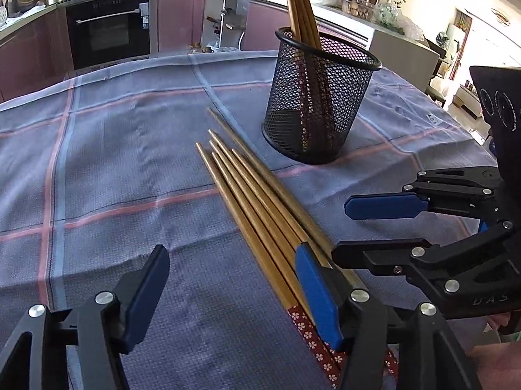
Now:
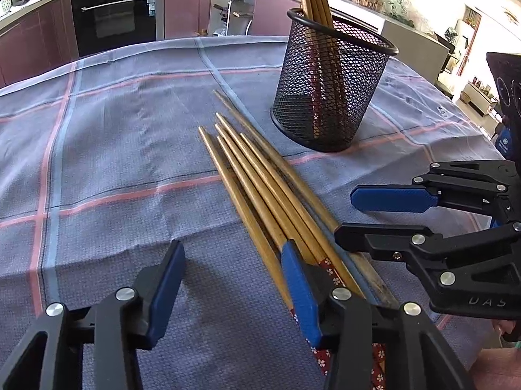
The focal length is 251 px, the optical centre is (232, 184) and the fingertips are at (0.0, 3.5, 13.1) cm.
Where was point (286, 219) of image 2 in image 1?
[276, 229]
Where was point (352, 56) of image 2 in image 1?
[336, 74]
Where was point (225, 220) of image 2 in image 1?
[220, 231]
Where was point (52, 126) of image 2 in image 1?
[54, 143]
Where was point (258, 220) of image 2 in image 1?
[252, 228]
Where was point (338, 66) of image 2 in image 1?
[325, 82]
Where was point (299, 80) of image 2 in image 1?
[287, 96]
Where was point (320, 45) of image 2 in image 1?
[308, 63]
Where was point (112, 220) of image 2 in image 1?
[115, 232]
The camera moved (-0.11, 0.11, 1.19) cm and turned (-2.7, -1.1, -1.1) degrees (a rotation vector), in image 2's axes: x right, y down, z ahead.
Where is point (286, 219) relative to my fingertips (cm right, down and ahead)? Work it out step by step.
Match in image 1: (276, 229)
Lens distortion: small
Without the rotation = (276, 229) rotated by (2.7, 1.1, 1.1) degrees = (280, 218)
Disparity in x = 280 - 286 = -6 px, too small to triangulate
Depth by eye ≈ 14.2 cm
Right of the camera = (x - centre x) × depth / focal length = (286 - 232) × 14.2 / 251 = 3.1 cm
Down from the camera = (y - centre y) × depth / focal length = (219 - 184) × 14.2 / 251 = 2.0 cm
Offset = (right, down, depth) - fingertips = (3.1, 2.0, 14.2) - (0.0, 3.5, 13.1) = (3.1, -1.5, 1.1) cm
Between the fingers? maybe
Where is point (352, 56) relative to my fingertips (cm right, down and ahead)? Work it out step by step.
Match in image 1: (336, 74)
Lens distortion: too large to triangulate
Depth by eye ≈ 13.2 cm
Right of the camera ≈ 7.8 cm
Down from the camera ≈ -8.3 cm
Offset = (right, down, depth) - fingertips = (7.8, -8.3, 13.2) - (0.0, 3.5, 13.1) = (7.8, -11.8, 0.1) cm
Between the fingers? no
